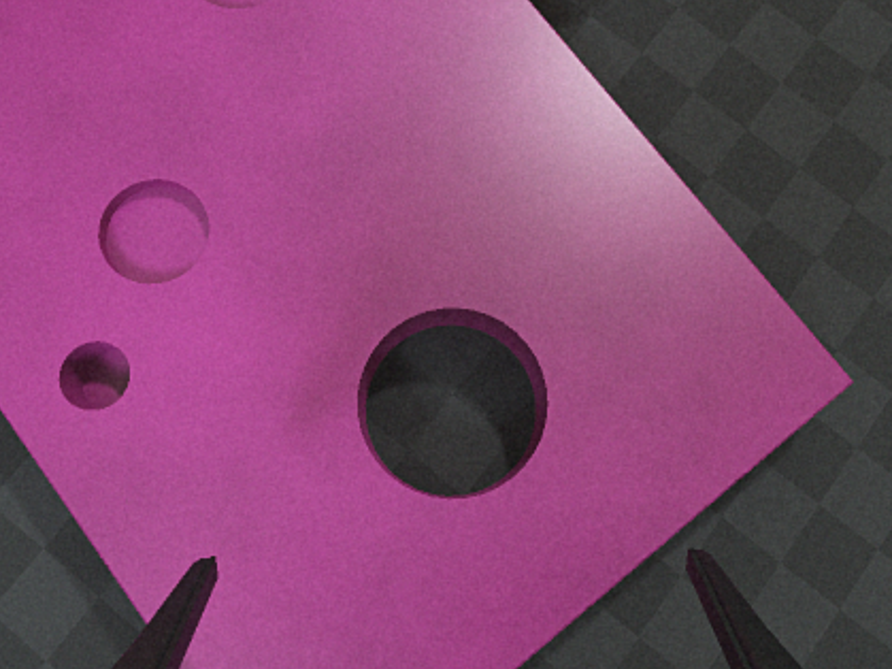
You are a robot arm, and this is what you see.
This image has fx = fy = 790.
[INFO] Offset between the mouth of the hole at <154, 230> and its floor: 0.4 centimetres
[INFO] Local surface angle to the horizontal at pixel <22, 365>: 0 deg
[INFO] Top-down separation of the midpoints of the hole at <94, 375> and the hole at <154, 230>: 3.2 centimetres
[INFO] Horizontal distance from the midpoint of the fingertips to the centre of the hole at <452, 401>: 2.8 centimetres
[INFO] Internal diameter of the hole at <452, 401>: 3.9 centimetres
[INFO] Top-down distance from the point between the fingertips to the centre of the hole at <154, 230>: 8.8 centimetres
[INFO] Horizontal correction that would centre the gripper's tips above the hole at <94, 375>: 7.9 centimetres
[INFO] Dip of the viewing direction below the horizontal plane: 80 deg
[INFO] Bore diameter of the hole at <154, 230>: 2.3 centimetres
